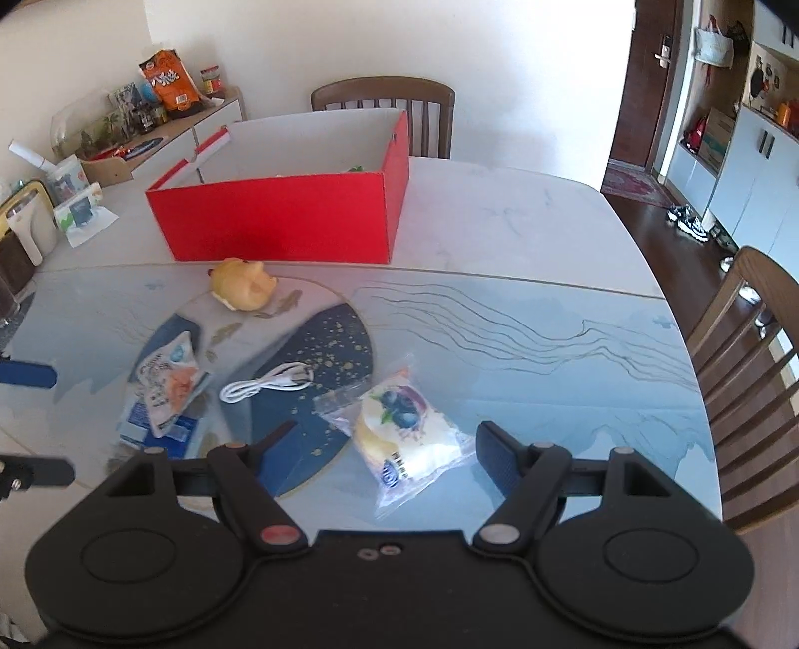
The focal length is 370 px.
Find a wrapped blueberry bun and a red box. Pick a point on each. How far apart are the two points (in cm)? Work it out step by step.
Wrapped blueberry bun: at (407, 432), depth ~ 19.9 cm
Red box: at (280, 220), depth ~ 32.5 cm
Offset in the image plane ~ 19.8 cm
Depth offset = 32.5 - 19.9 = 12.6 cm
Straight-line distance = sqrt(offset in the image plane**2 + depth offset**2) = sqrt(19.8**2 + 12.6**2) = 23.5 cm
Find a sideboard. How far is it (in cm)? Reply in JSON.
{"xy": [150, 135], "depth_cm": 77.1}
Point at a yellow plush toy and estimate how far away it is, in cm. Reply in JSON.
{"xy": [243, 287], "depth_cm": 29.4}
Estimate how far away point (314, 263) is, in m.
0.36
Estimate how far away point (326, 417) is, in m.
0.24
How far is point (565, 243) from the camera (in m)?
0.38
